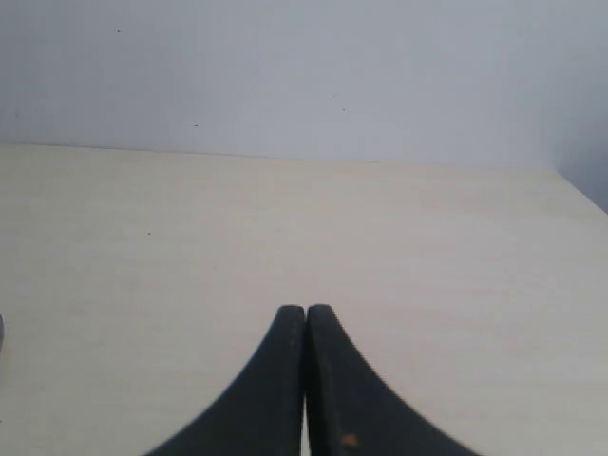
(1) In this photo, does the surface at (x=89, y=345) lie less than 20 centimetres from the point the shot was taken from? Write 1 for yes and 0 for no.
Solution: 0
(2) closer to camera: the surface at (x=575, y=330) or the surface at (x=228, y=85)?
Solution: The surface at (x=575, y=330)
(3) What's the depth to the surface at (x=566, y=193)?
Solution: 64.4 centimetres
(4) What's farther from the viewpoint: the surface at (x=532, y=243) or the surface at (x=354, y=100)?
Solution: The surface at (x=354, y=100)
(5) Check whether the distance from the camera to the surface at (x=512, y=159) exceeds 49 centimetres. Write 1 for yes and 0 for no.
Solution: 1
